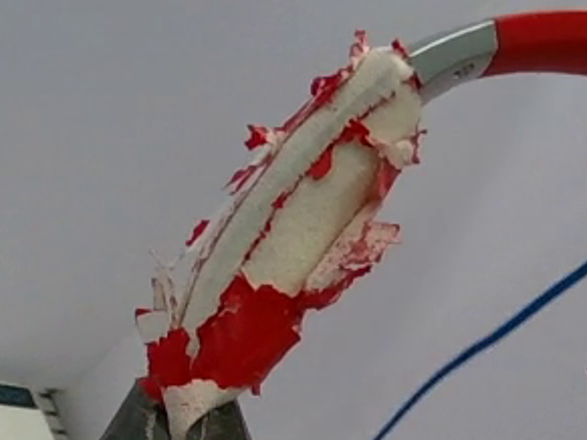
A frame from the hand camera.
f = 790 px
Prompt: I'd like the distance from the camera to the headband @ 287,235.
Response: ~12.3cm.

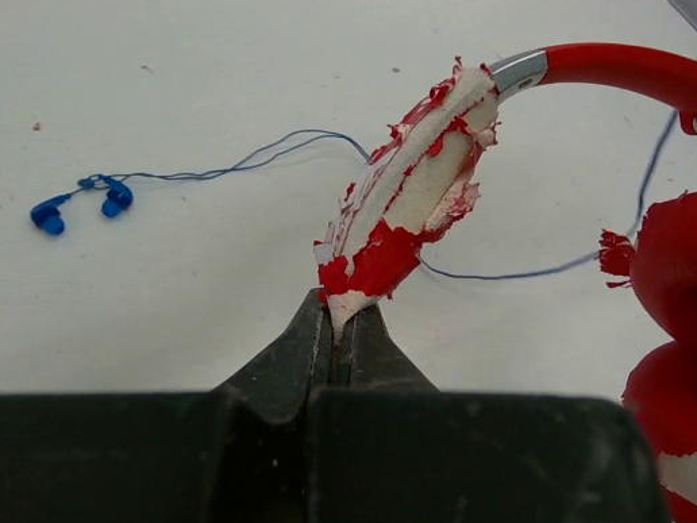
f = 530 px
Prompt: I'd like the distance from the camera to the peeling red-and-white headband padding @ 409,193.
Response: ~12.3cm.

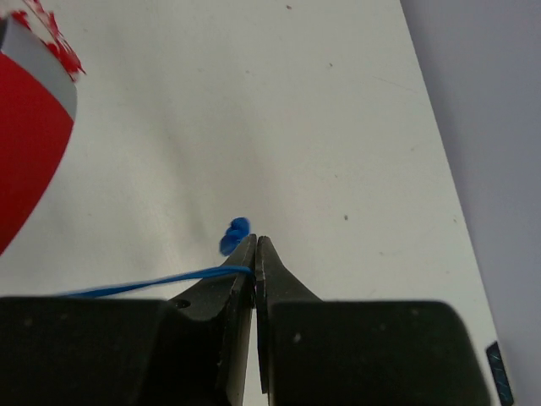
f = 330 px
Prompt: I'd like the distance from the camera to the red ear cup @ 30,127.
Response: ~8.0cm.

